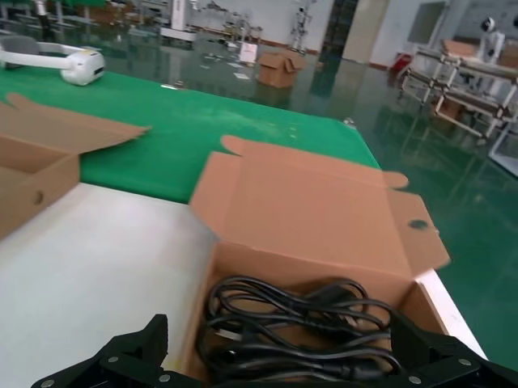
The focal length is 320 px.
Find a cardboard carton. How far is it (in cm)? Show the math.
Location: (281, 66)
Edge pixels: (282, 52), (282, 87)
Apparent size = 87 − 52 = 35 px
Physical size ≈ 38.4 cm
Depth = focal length × physical size / apparent size = 320 × 38.4 / 35 = 351.1 cm
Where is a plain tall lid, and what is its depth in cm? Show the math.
Location: (272, 198)
Edge pixels: (198, 183), (438, 234)
Apparent size = √((438 − 198)² + (234 − 183)²) = 245 px
Physical size ≈ 31.6 cm
Depth = focal length × physical size / apparent size = 320 × 31.6 / 245 = 41.3 cm
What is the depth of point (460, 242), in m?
2.129
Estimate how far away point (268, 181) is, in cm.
44.7
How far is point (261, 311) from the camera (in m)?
0.327
